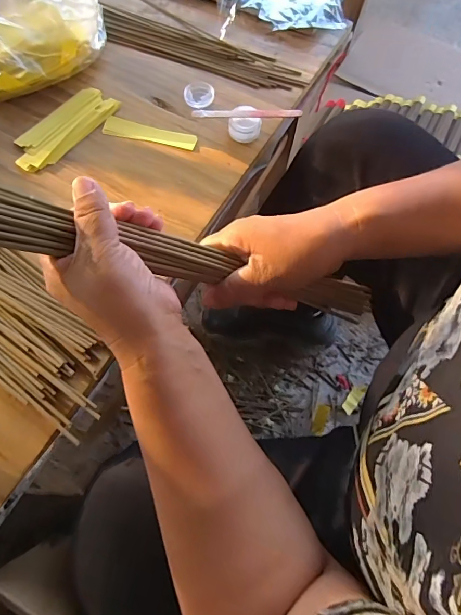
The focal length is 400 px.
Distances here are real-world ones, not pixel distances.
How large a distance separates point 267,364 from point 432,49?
39.42 inches

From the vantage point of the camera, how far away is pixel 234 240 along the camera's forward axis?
284 mm

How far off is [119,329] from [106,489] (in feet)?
0.51

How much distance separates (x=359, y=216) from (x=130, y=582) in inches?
11.57

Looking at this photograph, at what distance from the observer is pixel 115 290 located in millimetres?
228

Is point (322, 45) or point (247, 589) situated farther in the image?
point (322, 45)

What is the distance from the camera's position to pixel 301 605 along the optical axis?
24.0 cm

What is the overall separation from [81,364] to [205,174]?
0.766 ft

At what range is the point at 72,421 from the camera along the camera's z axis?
13.15 inches

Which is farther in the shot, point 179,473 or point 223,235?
point 223,235

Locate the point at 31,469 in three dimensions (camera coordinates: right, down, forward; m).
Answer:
(-0.155, 0.120, 0.320)

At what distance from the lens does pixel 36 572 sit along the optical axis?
0.35 meters

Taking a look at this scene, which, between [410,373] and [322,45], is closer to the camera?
[410,373]

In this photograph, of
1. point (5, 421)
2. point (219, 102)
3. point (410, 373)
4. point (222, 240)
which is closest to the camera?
point (410, 373)

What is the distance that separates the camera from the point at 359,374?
79.9 centimetres

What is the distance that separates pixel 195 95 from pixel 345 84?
0.72m

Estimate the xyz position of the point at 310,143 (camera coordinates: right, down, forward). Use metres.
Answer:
(0.087, -0.187, 0.434)

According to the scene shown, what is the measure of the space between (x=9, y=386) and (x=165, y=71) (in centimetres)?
41.0

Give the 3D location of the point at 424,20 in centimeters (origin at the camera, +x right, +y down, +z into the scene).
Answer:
(57.2, -86.0, 112.2)

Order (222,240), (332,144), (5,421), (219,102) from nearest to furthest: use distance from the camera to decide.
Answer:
(222,240) → (5,421) → (332,144) → (219,102)

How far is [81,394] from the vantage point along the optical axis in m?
0.34

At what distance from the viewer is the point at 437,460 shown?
0.689 ft

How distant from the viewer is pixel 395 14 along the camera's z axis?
1122 mm
